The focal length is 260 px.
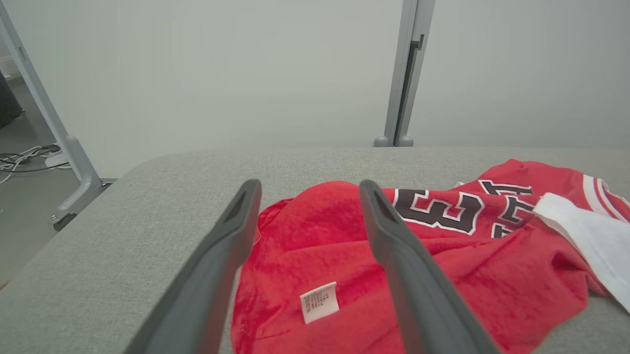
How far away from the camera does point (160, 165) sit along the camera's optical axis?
42.1 centimetres

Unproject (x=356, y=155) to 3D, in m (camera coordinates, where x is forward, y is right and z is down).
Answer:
(0.408, 0.066, -0.034)

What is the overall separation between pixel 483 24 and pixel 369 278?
634 millimetres

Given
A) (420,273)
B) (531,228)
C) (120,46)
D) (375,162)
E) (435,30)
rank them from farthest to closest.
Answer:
(120,46) > (435,30) > (375,162) > (531,228) > (420,273)

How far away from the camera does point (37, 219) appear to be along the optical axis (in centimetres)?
79.4

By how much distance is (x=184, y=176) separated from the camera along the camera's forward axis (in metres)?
0.377

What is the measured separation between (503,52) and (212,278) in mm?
758

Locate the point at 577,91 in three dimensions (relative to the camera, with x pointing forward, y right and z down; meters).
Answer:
(0.607, 0.665, -0.216)

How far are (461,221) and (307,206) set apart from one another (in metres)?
0.142

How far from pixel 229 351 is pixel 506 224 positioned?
255mm

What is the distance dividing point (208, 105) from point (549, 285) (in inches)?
29.23

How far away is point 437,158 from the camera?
38.9 centimetres

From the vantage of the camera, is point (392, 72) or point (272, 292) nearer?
point (272, 292)

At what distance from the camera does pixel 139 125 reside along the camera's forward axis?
73.9 centimetres

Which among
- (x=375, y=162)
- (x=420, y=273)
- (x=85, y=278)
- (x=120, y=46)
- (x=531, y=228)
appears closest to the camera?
(x=420, y=273)

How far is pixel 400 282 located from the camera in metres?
0.068

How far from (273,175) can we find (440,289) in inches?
12.38

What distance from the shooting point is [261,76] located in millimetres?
641

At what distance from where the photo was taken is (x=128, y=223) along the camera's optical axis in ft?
0.975

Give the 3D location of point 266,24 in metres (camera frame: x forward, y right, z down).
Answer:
(0.573, -0.111, -0.347)

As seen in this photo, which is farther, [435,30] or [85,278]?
[435,30]

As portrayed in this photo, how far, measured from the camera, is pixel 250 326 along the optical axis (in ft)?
0.600

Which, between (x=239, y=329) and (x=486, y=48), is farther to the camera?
(x=486, y=48)
